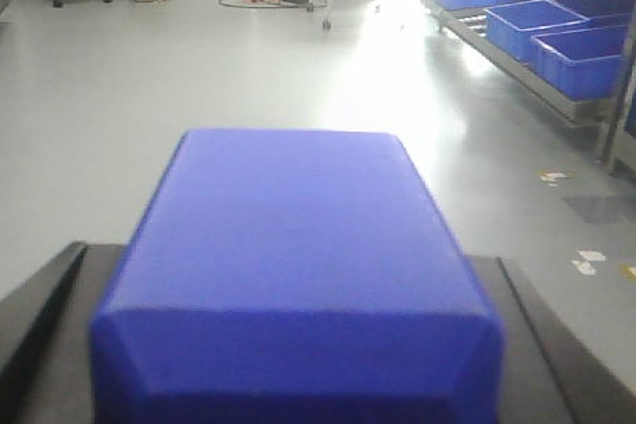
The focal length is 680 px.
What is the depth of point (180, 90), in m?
2.976
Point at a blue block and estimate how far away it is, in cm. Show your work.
Position in the image: (294, 330)
Edges: (93, 320), (498, 320)
Size in the image = 498 − 93 = 405 px
True size ≈ 4.2 cm
Distance from the camera = focal length × true size / size in the image = 680 × 4.2 / 405 = 7.1 cm
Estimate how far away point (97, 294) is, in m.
0.097
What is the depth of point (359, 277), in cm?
7.8
